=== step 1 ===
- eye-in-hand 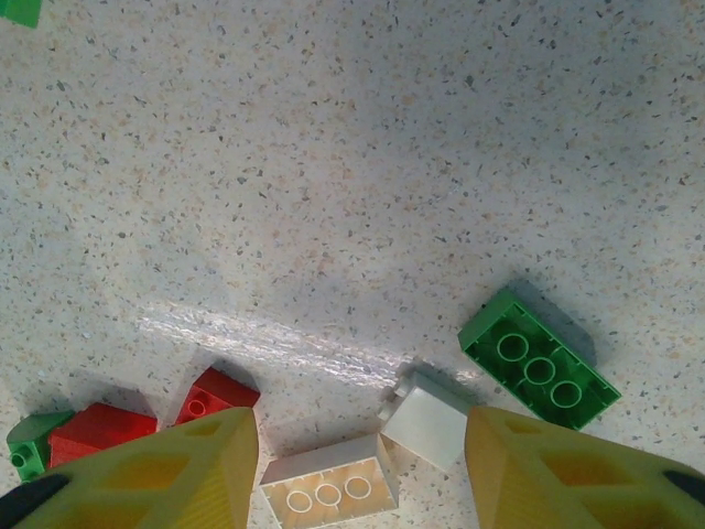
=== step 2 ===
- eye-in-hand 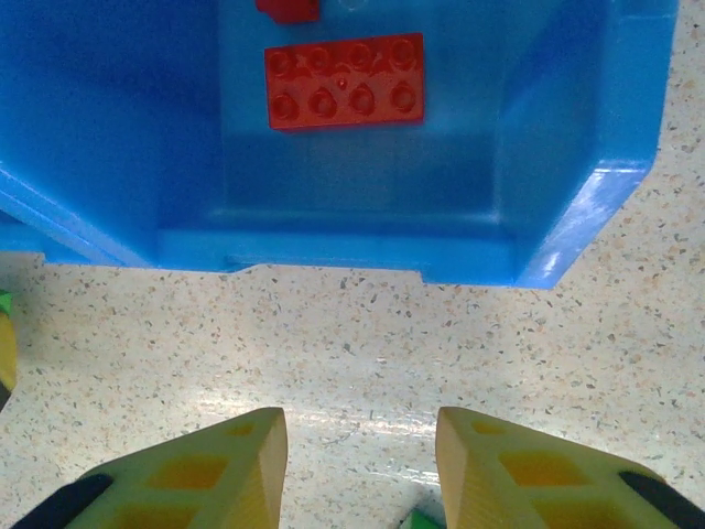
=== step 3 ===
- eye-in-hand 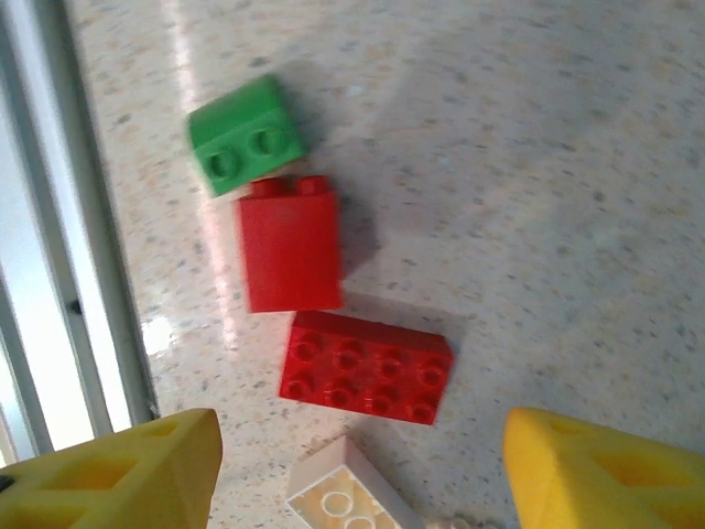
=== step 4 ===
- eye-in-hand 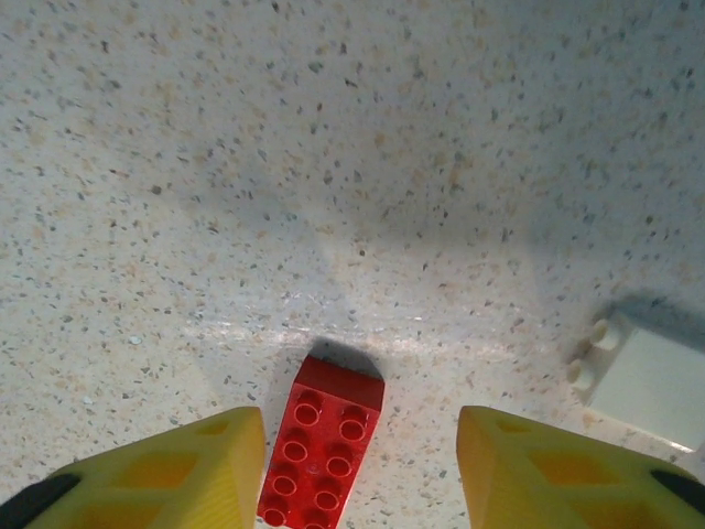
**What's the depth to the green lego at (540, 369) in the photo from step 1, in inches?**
Approximately 7.4 inches.

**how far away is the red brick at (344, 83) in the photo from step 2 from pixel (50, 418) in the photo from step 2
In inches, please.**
Around 10.2 inches, point to point.

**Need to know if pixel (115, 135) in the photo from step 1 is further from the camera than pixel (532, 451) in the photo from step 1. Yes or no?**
Yes.

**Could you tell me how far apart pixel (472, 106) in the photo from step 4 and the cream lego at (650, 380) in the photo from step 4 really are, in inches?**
I'd say 4.0 inches.

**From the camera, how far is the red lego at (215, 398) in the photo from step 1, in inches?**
Looks like 8.3 inches.

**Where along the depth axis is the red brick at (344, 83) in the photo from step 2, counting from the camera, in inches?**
The red brick at (344, 83) in the photo from step 2 sits about 6.6 inches away.

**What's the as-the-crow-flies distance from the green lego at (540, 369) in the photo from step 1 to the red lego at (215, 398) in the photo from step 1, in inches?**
It's about 6.0 inches.

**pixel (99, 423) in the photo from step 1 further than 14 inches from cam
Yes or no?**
No.

